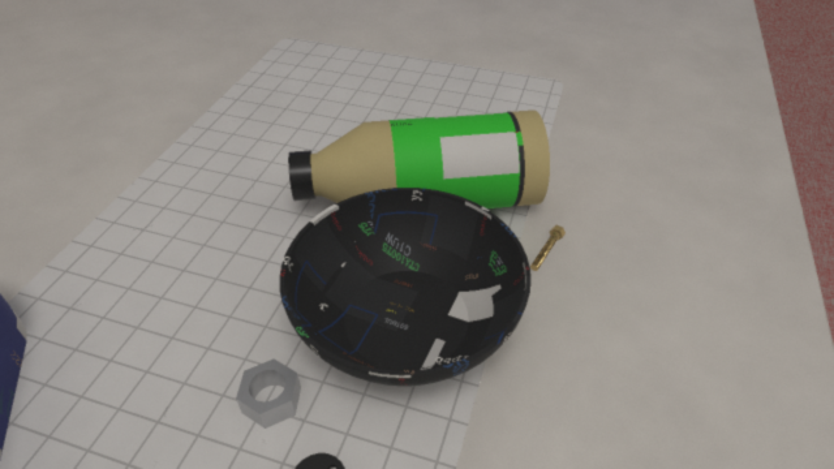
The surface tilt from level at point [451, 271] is 41 degrees.
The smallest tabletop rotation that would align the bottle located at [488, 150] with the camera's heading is 83 degrees.
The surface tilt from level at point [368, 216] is 65 degrees.
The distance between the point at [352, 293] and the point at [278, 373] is 2.5 inches.
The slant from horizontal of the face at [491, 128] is 11 degrees.
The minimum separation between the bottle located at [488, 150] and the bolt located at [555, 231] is 0.7 inches.
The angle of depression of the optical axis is 44 degrees.
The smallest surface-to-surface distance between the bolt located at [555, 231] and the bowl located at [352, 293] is 1.3 inches.
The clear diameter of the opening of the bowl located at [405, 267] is 4.6 inches.
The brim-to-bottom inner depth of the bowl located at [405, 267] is 1.5 inches.
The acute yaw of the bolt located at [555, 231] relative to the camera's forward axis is 32 degrees.
